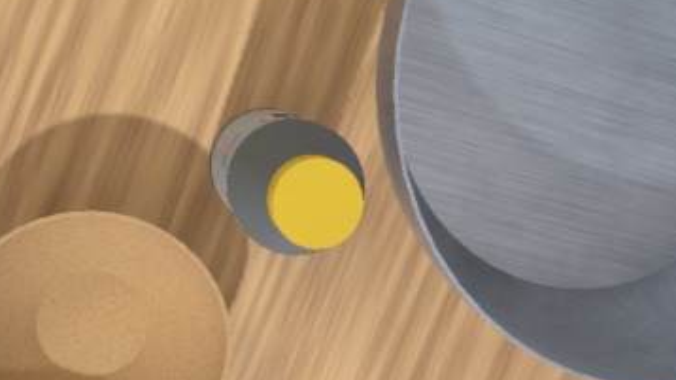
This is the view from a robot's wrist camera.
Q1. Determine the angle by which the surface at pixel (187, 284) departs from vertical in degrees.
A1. 34 deg.

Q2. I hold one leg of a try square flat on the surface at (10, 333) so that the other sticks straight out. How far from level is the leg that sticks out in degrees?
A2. 45 deg.

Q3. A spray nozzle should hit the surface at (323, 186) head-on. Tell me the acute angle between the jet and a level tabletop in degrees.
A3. 90 deg.

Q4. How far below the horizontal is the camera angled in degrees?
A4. 77 deg.

